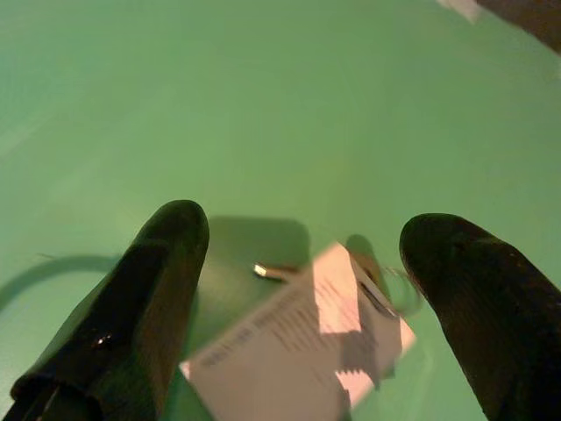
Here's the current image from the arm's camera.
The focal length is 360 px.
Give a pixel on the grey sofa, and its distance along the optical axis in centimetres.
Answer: The camera can't see the grey sofa from here.
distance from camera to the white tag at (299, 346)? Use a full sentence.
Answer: The white tag at (299, 346) has a depth from the camera of 11.6 centimetres.
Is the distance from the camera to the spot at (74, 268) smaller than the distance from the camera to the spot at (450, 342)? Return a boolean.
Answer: false
